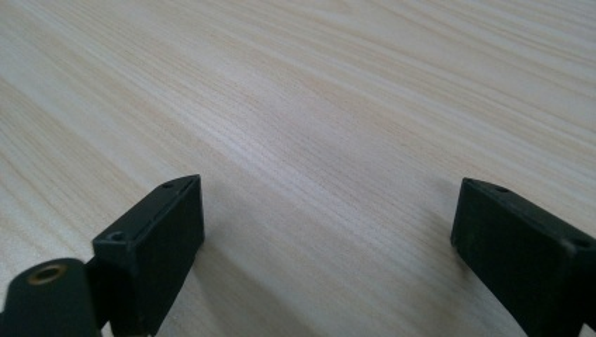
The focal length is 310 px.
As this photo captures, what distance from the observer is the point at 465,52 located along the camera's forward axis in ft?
0.472

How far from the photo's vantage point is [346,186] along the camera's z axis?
11.1 cm

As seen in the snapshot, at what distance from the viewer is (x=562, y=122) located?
0.124 meters

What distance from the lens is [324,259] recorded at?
9.8cm

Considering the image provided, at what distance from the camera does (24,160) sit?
0.382 ft

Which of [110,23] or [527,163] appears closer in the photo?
[527,163]

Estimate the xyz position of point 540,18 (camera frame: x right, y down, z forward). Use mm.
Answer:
(124, -77, 155)

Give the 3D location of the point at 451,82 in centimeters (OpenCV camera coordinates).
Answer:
(6.9, -3.8, 13.5)

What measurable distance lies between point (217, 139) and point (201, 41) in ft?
0.195

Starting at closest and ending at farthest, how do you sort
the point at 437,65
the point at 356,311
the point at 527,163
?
the point at 356,311 < the point at 527,163 < the point at 437,65

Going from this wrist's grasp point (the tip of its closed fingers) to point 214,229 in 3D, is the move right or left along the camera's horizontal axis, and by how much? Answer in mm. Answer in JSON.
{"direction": "left", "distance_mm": 37}

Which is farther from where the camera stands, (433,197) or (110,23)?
(110,23)

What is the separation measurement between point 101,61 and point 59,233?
83mm

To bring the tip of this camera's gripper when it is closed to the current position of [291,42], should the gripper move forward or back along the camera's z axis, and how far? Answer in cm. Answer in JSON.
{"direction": "forward", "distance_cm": 3.5}

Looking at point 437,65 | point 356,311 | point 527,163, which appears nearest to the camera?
point 356,311

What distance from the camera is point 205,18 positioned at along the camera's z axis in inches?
6.14

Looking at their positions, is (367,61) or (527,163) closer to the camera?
(527,163)

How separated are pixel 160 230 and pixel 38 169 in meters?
0.087

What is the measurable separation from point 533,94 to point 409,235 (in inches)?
3.52

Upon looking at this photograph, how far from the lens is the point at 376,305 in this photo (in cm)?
9.2

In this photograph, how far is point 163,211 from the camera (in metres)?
0.066

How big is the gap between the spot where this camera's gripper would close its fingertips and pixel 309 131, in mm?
24

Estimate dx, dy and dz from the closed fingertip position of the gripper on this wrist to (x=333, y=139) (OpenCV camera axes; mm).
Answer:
(5, -18, 8)

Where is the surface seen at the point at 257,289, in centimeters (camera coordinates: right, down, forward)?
(-1.2, 3.8, 9.4)

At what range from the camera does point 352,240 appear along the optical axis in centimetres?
10.1

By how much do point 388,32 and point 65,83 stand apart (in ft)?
0.500

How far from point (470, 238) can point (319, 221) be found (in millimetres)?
45
